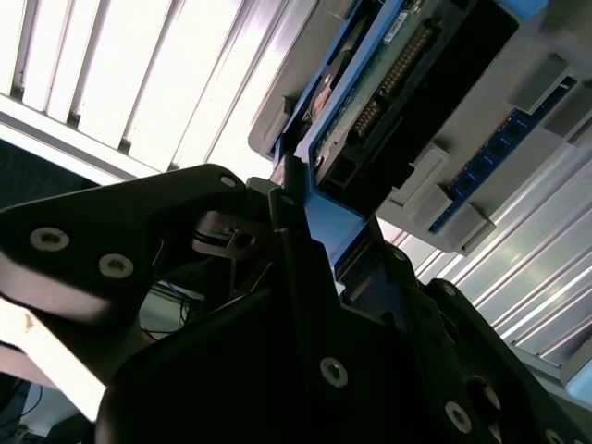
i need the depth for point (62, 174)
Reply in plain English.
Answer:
Estimated at 117.0cm.
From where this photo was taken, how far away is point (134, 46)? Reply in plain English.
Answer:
Close to 24.7cm.
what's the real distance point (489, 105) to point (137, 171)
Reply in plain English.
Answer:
About 27.2cm.
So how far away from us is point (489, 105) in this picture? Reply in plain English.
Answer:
I'd say 25.8cm.
